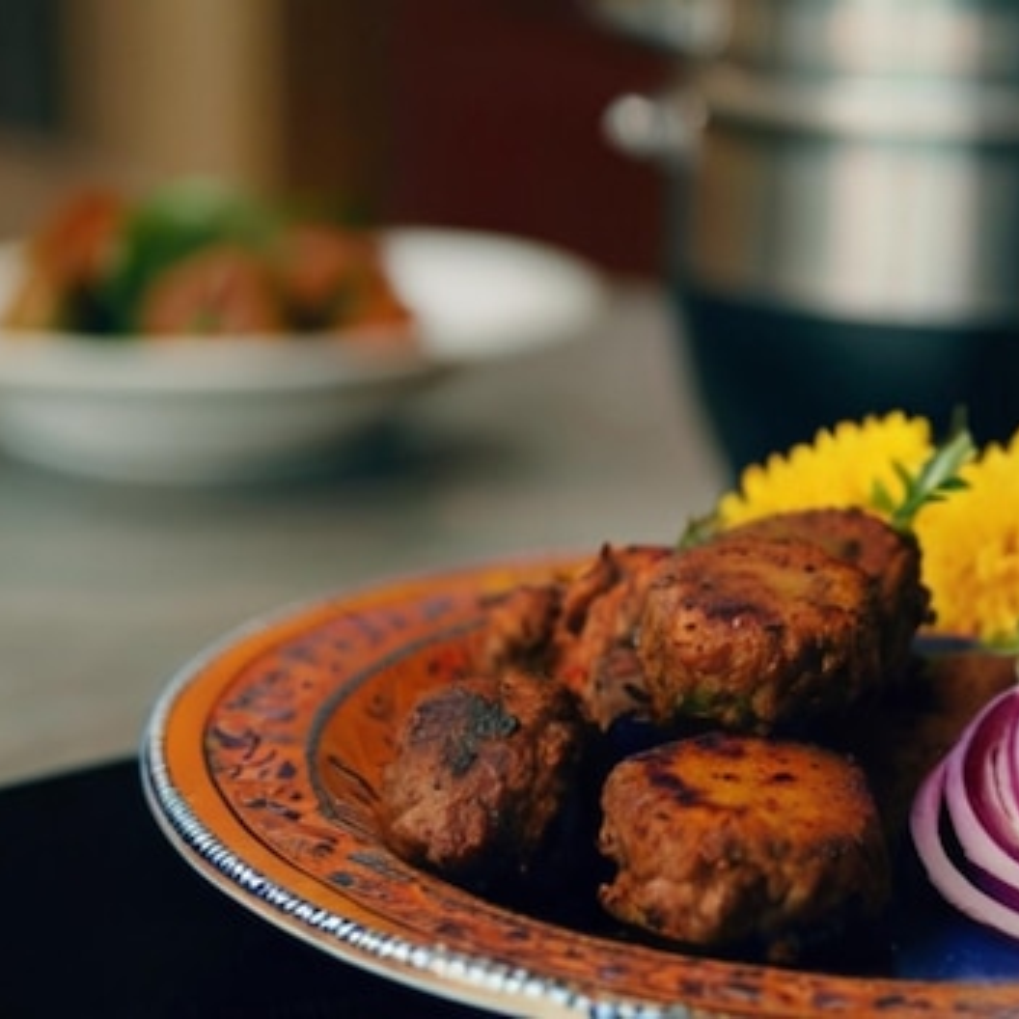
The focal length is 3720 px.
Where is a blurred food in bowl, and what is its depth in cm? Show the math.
Location: (198, 270)
Opposite edges: (21, 261), (389, 276)
Size in the image = √((389 − 21)² + (276 − 261)²) = 368 px
True size ≈ 10.6 cm
Depth = focal length × true size ÷ size in the image = 3720 × 10.6 ÷ 368 = 107.2 cm
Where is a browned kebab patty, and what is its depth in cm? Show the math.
Location: (777, 620)
Opposite edges: (644, 670), (919, 571)
Size in the image = √((919 − 644)² + (670 − 571)²) = 292 px
True size ≈ 5.2 cm
Depth = focal length × true size ÷ size in the image = 3720 × 5.2 ÷ 292 = 66.2 cm
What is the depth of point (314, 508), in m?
1.018
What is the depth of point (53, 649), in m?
0.893
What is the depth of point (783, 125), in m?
0.937
